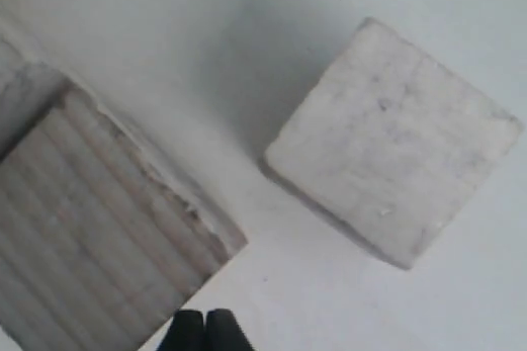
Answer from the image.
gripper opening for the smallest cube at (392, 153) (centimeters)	4
